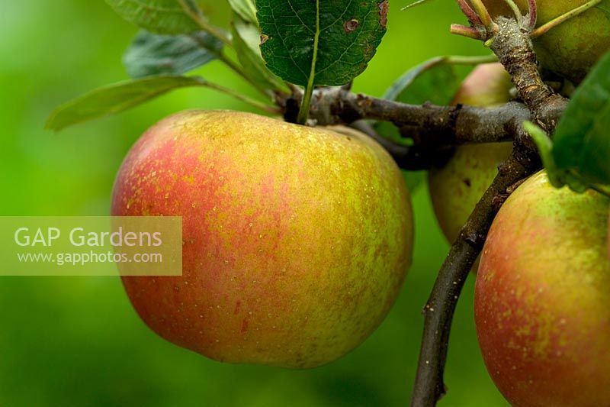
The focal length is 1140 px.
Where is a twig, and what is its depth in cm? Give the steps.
Pixel: (484, 210)
Edge pixels: (417, 405), (527, 33)
Size in the image = √((527 − 417)² + (405 − 33)²) = 388 px
True size ≈ 9.2 cm
Depth = focal length × true size / size in the image = 1140 × 9.2 / 388 = 27.0 cm
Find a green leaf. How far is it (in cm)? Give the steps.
Pixel: (116, 98)
Edge pixels: (47, 121), (201, 79)
Size in the image = √((201 − 47)² + (121 − 79)²) = 160 px
True size ≈ 4.9 cm
Depth = focal length × true size / size in the image = 1140 × 4.9 / 160 = 34.9 cm
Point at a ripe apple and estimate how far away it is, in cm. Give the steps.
Pixel: (268, 237)
Edge pixels: (119, 177), (398, 287)
Size in the image = √((398 − 119)² + (287 − 177)²) = 300 px
True size ≈ 7.6 cm
Depth = focal length × true size / size in the image = 1140 × 7.6 / 300 = 28.9 cm
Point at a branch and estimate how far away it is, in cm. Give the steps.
Pixel: (414, 122)
Edge pixels: (279, 104), (558, 117)
Size in the image = √((558 − 279)² + (117 − 104)²) = 279 px
True size ≈ 7.7 cm
Depth = focal length × true size / size in the image = 1140 × 7.7 / 279 = 31.5 cm
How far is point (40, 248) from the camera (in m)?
0.384
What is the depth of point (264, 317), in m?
0.285
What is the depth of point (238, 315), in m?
0.285
